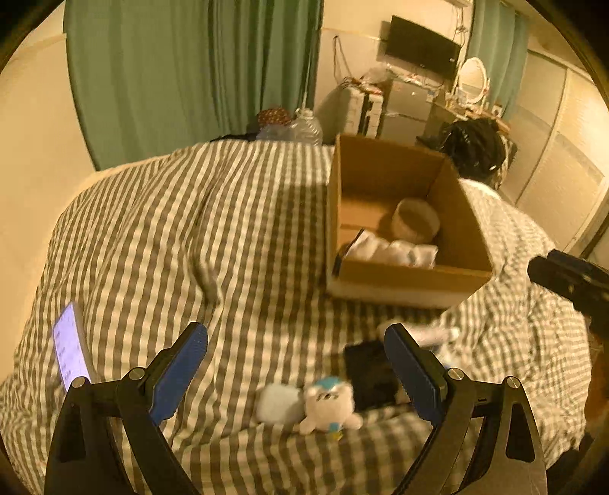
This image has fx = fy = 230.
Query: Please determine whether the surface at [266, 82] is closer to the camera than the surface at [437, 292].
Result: no
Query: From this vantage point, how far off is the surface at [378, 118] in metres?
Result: 1.48 m
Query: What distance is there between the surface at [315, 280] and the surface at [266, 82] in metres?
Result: 2.18 m
